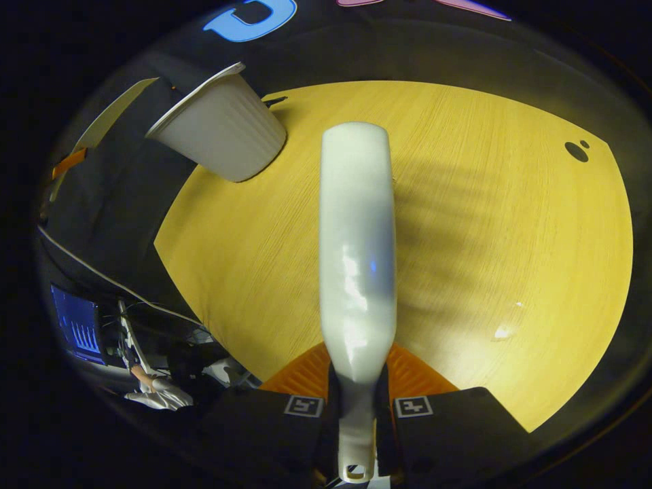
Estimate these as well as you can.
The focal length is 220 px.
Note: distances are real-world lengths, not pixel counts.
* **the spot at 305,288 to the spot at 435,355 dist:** 19.7 centimeters.
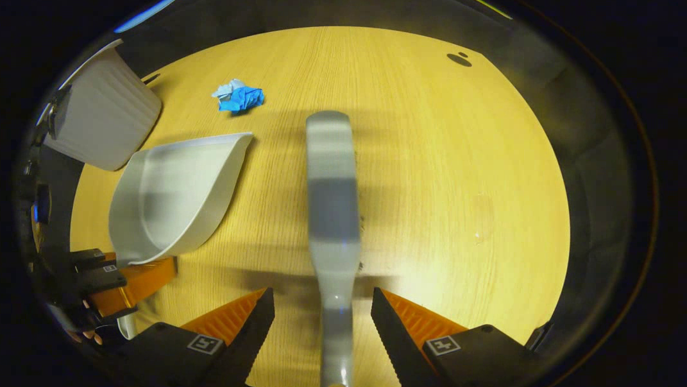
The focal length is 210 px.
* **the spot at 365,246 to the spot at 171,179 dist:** 24.1 centimeters.
